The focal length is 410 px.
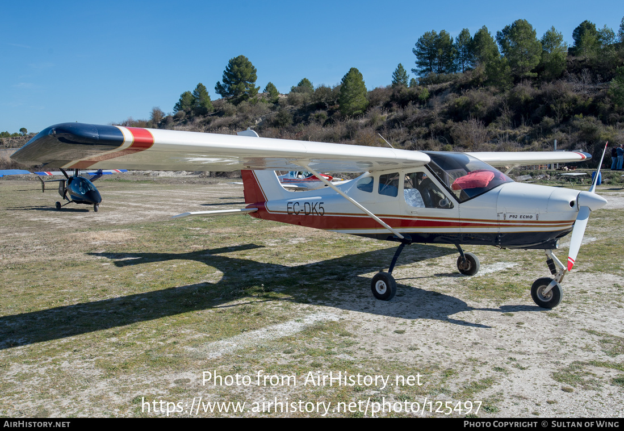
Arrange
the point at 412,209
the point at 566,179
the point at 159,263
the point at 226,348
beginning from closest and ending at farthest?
the point at 226,348, the point at 412,209, the point at 159,263, the point at 566,179

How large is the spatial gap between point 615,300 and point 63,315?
764cm

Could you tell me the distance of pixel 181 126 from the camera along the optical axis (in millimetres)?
72062

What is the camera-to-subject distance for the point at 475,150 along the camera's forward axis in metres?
33.9

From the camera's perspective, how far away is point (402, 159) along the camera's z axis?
6195mm

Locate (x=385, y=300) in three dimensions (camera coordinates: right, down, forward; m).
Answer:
(1.09, 1.26, 6.02)

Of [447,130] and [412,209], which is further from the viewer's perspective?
[447,130]

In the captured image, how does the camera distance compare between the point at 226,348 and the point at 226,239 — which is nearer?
the point at 226,348

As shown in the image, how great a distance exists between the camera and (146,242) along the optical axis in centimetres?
1078

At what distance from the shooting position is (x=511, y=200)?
219 inches

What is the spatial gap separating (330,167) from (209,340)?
363 centimetres

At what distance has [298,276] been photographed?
7539mm

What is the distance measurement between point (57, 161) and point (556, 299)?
616 cm

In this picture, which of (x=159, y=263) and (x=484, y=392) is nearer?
(x=484, y=392)

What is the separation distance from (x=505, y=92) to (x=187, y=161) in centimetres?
4446

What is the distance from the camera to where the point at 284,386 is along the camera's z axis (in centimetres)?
365

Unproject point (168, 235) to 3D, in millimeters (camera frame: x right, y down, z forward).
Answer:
(-4099, 583, 11648)

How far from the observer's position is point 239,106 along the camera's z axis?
70562 mm

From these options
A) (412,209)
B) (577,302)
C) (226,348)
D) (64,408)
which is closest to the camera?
(64,408)

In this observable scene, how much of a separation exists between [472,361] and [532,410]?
2.90 feet

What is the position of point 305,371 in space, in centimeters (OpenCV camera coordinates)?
(-6, 150, 395)

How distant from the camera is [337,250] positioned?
9.80 meters

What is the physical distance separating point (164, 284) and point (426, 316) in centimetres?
443
